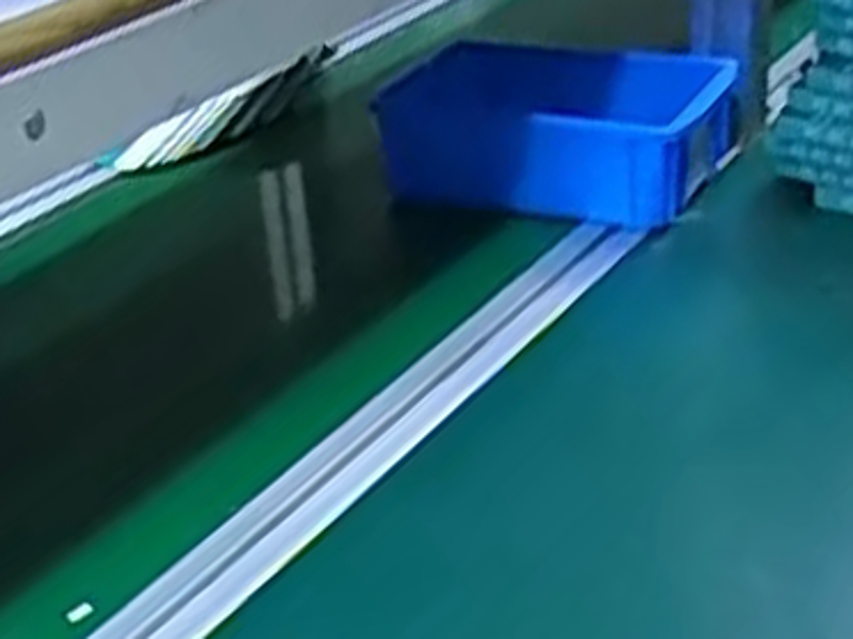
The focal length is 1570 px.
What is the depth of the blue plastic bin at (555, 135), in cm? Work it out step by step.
Endpoints: (373, 119), (733, 142)
Physical size ≈ 22.1 cm
Apparent size = √((733 - 373)² + (142 - 119)²) = 361 px
Distance = focal length · physical size / apparent size = 1570 · 22.1 / 361 = 96.1 cm
